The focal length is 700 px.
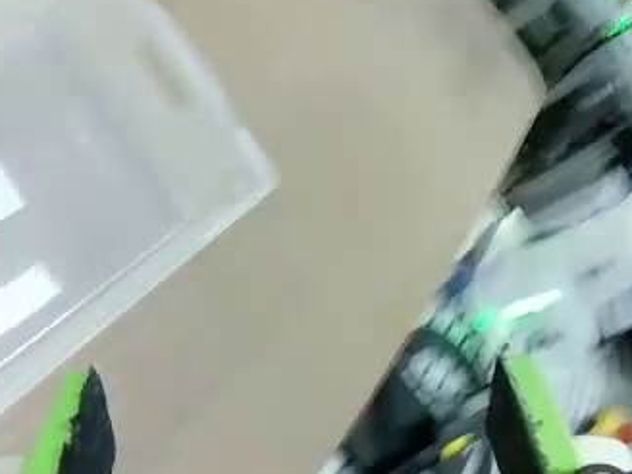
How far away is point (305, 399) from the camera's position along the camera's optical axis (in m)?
0.500

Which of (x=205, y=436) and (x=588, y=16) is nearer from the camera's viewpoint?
(x=205, y=436)

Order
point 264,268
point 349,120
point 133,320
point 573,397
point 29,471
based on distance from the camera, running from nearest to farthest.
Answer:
point 29,471
point 133,320
point 264,268
point 349,120
point 573,397

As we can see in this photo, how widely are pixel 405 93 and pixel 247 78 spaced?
0.218m

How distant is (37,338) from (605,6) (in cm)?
225.2

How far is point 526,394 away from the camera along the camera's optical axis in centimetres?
12.6

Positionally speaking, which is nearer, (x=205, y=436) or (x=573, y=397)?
(x=205, y=436)

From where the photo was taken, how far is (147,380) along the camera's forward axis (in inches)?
16.61

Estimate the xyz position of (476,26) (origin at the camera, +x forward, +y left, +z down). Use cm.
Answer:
(91.9, -22.6, -28.8)

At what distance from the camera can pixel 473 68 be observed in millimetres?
858

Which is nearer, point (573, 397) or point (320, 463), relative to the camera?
point (320, 463)

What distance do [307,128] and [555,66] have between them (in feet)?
6.320

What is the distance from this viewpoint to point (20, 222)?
0.399m

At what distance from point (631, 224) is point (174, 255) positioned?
0.656m

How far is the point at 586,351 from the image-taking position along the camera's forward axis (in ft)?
3.269

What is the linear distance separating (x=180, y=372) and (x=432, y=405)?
1.457ft

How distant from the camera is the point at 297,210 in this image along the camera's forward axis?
1.839 feet

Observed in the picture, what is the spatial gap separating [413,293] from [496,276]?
0.379m

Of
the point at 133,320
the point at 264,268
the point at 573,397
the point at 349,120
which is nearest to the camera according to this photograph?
the point at 133,320

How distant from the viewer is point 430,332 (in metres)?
0.854

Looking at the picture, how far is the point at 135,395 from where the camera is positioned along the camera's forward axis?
41.2 centimetres

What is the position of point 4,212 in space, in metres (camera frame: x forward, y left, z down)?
(0.394, 0.188, -0.012)

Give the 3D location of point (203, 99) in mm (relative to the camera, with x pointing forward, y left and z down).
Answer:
(448, 74, -90)
